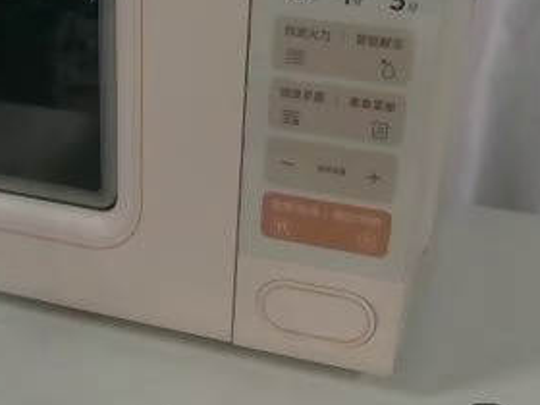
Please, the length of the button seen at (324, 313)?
5.5 centimetres
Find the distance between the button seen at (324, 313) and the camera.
35.5 centimetres
